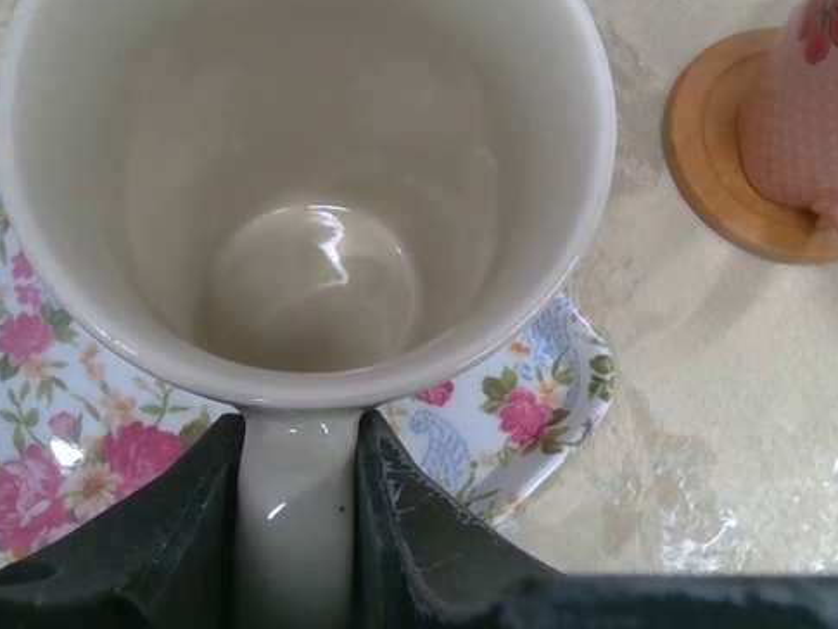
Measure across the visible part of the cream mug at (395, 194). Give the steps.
Actual size ≈ 8.4 cm
Edges: (106, 345), (610, 83)
Size in pixels = sqrt((610 - 106)^2 + (345 - 83)^2) = 568 px
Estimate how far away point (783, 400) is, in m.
0.24
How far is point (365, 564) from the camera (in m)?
0.10
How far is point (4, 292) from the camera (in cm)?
24.3
